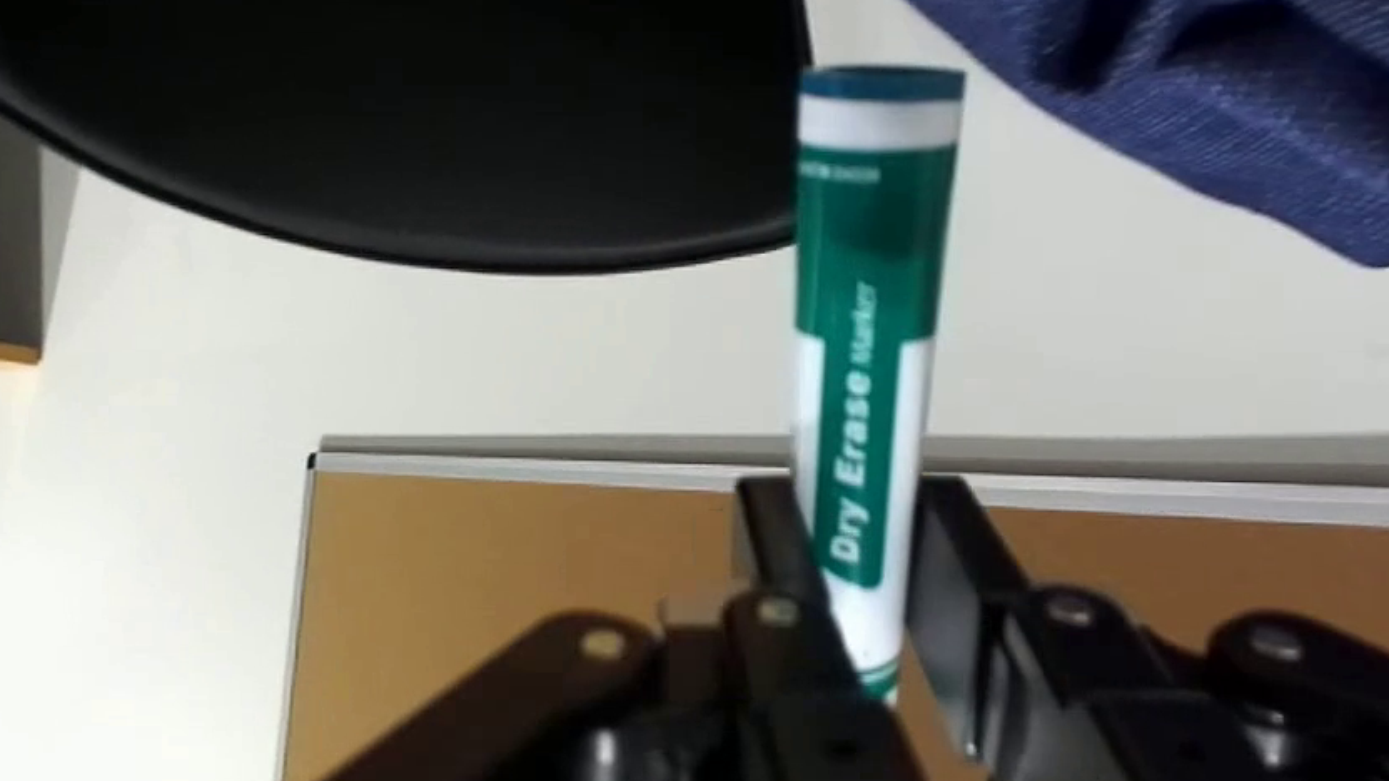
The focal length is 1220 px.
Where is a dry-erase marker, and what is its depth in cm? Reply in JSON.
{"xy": [872, 304], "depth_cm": 14.2}
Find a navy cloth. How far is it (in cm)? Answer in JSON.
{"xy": [1334, 37], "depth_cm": 29.2}
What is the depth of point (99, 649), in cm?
167.8
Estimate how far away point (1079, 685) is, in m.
0.111
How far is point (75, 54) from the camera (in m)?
0.583
